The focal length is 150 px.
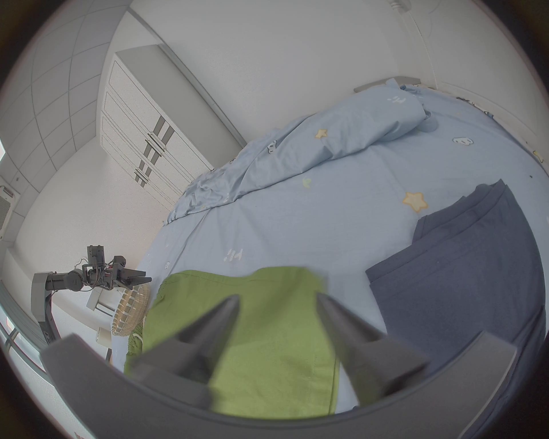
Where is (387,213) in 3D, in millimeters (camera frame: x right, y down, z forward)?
(158, -9, 176)

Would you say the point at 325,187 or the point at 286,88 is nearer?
the point at 325,187

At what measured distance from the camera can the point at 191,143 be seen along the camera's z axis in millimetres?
1027

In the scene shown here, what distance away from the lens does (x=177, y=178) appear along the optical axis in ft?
4.613

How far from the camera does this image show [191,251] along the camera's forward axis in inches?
17.31

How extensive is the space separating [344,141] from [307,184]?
13.7 cm

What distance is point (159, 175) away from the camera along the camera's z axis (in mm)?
1433

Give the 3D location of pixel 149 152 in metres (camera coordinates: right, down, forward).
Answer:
(-1.286, -0.705, 1.177)

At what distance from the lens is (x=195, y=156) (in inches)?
44.34

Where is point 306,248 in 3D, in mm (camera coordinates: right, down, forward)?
(50, 44, 220)

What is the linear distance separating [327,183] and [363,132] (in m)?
0.155

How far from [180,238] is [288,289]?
0.599 meters

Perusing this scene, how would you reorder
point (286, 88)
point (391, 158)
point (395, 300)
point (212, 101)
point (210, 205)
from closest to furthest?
point (395, 300), point (391, 158), point (210, 205), point (286, 88), point (212, 101)

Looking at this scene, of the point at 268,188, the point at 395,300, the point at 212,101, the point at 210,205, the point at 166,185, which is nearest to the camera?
the point at 395,300

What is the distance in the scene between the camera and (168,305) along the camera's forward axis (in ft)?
0.938

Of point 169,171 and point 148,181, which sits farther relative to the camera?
point 148,181

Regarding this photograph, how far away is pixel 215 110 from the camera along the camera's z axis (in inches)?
47.84

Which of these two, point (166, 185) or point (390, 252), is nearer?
point (390, 252)

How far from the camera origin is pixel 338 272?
0.555 feet

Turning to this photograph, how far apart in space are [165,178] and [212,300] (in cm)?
177.5

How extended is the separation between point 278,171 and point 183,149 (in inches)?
45.17

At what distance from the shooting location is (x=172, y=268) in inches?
17.56

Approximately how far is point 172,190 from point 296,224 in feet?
6.283
